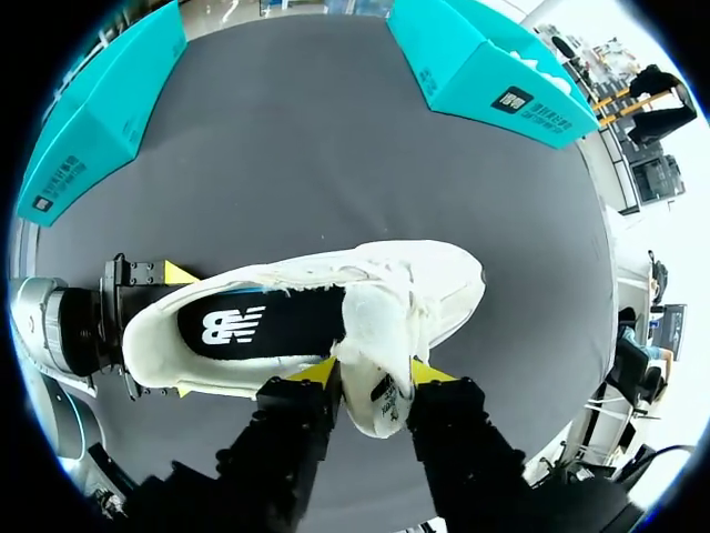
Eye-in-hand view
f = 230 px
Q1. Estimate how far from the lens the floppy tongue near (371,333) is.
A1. 11.1 cm from the camera.

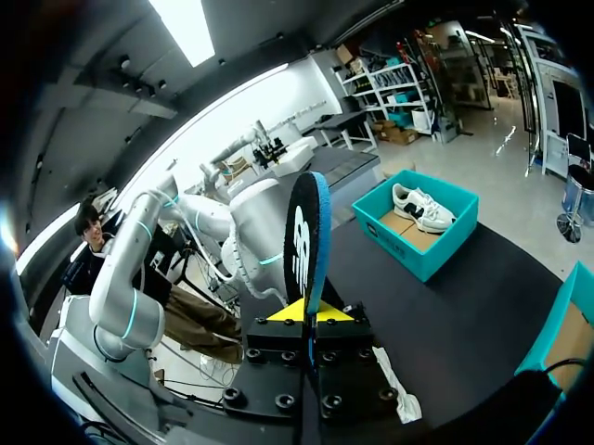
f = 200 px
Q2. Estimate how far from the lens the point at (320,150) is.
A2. 206.8 cm from the camera.

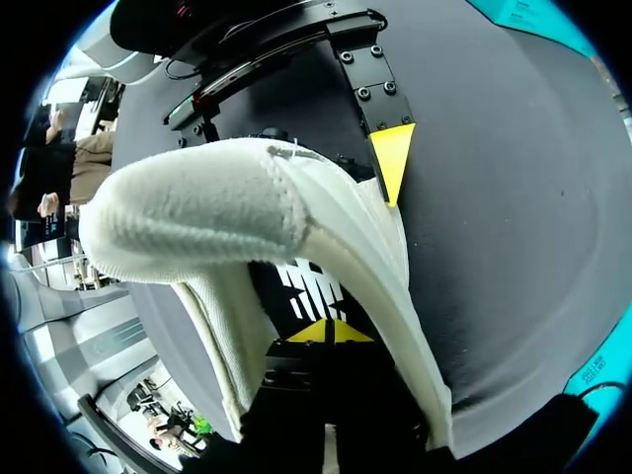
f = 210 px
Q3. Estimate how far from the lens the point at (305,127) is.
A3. 12.1 cm from the camera.

